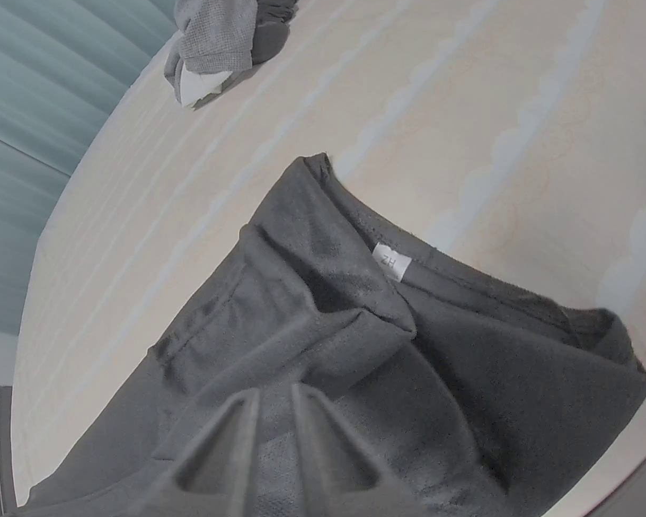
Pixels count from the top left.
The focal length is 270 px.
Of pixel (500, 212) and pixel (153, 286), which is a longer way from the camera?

pixel (153, 286)

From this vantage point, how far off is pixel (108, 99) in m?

0.991 m

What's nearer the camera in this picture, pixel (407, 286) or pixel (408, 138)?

pixel (407, 286)

